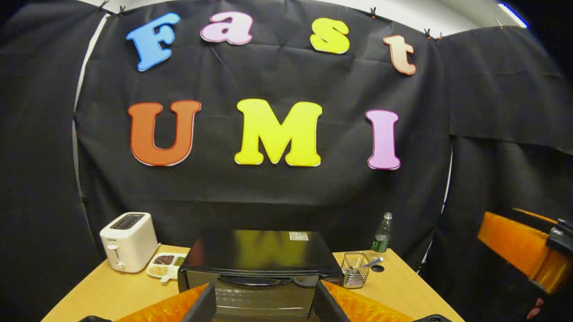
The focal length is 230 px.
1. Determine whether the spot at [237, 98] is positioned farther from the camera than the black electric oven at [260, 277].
yes
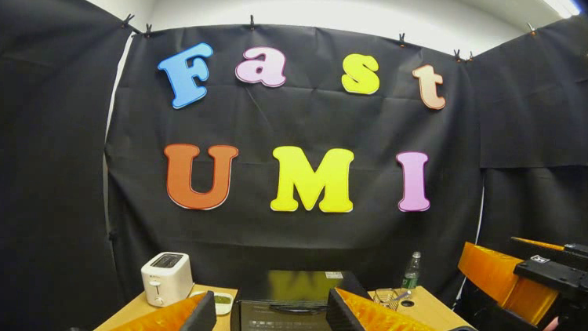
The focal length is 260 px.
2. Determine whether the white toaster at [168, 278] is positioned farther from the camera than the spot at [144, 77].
no
